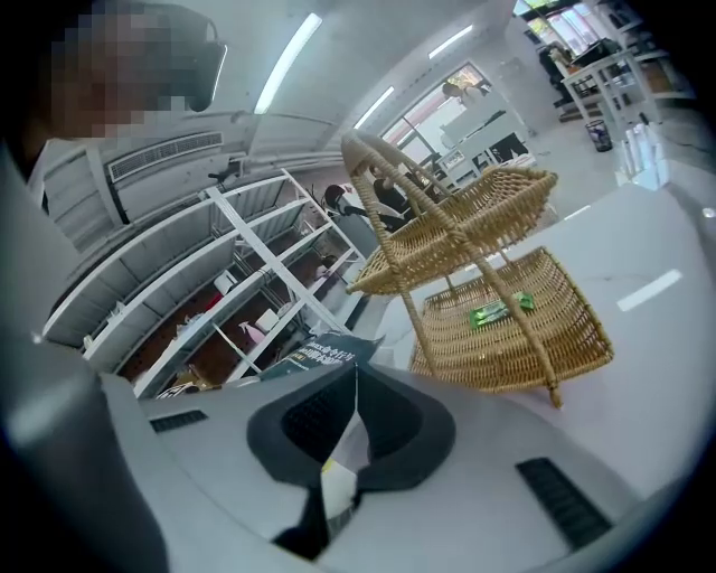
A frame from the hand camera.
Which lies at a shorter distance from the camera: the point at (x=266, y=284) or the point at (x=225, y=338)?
The point at (x=225, y=338).

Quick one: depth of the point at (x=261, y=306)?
Approximately 135 cm.

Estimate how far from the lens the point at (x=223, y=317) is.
Approximately 115 cm.

